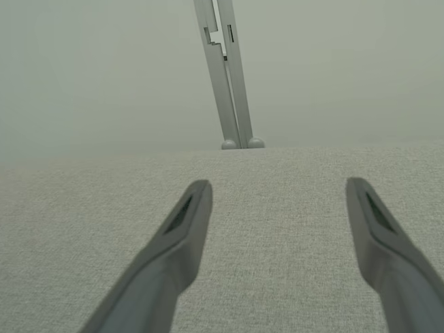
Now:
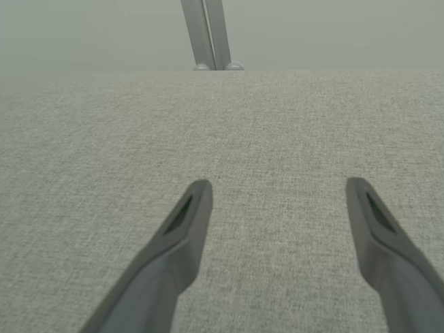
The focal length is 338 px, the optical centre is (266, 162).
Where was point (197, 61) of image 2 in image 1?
[224, 137]
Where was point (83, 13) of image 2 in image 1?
[135, 103]
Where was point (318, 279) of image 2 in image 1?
[332, 271]
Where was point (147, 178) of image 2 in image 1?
[222, 222]
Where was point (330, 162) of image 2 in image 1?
[336, 208]
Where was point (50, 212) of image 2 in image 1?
hidden
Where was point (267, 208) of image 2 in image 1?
[299, 236]
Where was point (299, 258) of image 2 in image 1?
[321, 261]
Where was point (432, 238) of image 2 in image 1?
hidden
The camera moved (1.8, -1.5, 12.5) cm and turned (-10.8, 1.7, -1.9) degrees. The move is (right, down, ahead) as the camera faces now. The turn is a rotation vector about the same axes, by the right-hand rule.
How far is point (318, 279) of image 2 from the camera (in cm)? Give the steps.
Match in image 1: (332, 271)
Lens distortion: small
Corrected for the turn = (332, 271) rotated by (10.8, -1.7, 1.9) degrees = (317, 205)
Disparity in y = 205 − 279 = -74 px
Pixels from centre = 205 − 162 = 43 px
Depth = (focal length × move down − pixels from centre × move ahead) ÷ disparity = (338 × (-1.5) − 43 × 12.5) ÷ (-74) = (-507 − 537.5) ÷ (-74) = -1044.5 ÷ (-74) = 14.1 cm
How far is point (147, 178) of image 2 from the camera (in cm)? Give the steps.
Match in image 1: (222, 222)
Lens distortion: small
Corrected for the turn = (222, 222) rotated by (10.8, -1.7, 1.9) degrees = (212, 156)
Disparity in x = 212 − 147 = 65 px
Pixels from centre = 212 − 266 = -54 px
Depth = (focal length × move right − pixels from centre × move ahead) ÷ disparity = (338 × 1.8 − (-54) × 12.5) ÷ 65 = (608.4 − (-675)) ÷ 65 = 1283.4 ÷ 65 = 19.7 cm
